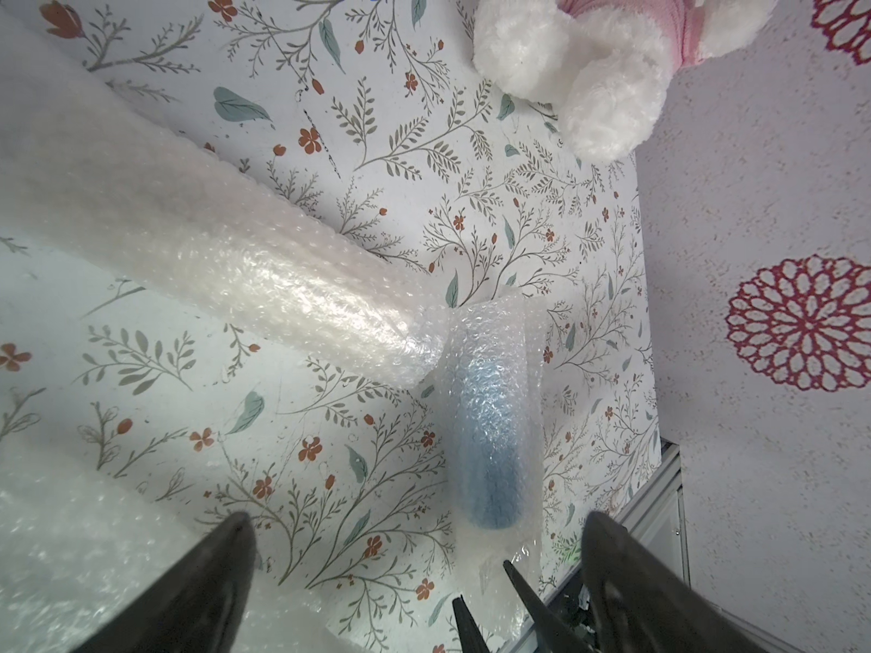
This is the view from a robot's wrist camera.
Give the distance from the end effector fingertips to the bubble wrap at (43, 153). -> 18.5 cm.
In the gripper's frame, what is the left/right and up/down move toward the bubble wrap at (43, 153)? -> 14.2 cm to the left; 8.0 cm up.
